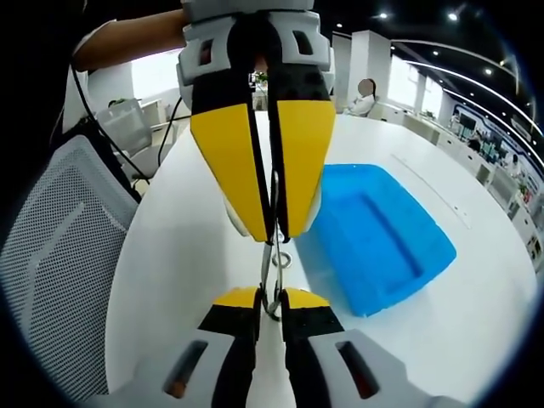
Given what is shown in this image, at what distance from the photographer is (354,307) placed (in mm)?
124

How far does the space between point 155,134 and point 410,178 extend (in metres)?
3.71

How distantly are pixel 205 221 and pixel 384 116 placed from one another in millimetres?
3814

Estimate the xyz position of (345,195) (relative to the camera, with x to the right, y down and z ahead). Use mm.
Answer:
(100, -17, 238)

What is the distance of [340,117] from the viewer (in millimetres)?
691

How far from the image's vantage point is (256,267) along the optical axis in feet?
0.53

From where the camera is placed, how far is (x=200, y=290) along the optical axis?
0.459ft

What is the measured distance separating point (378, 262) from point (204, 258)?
0.593 ft

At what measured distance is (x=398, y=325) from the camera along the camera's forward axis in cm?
10.9

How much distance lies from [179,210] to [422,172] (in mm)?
541

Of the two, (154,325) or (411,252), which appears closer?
(154,325)

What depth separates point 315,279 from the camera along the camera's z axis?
15.4 cm

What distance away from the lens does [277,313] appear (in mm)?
129

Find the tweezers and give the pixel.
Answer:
(272,271)

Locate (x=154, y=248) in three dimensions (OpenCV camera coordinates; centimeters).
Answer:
(-13.7, 4.7, 16.9)

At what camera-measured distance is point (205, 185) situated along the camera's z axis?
0.26 meters

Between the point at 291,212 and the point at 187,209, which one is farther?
the point at 187,209

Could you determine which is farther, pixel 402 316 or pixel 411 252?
pixel 411 252
